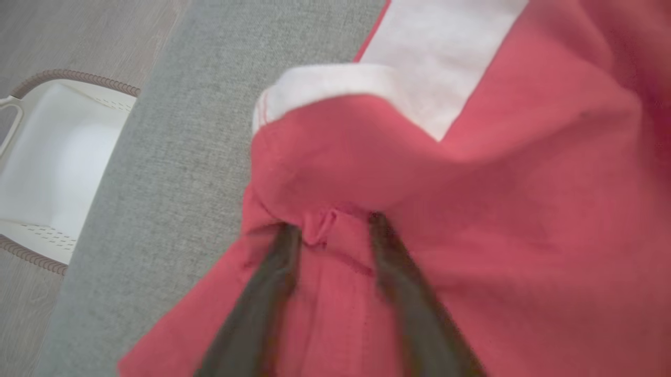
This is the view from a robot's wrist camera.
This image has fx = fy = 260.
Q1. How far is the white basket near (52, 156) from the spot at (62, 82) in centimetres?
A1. About 10.9 cm

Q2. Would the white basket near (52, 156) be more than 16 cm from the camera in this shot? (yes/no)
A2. Yes

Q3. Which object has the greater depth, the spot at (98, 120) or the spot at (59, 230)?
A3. The spot at (98, 120)

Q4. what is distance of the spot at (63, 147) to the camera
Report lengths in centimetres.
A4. About 36.1 cm

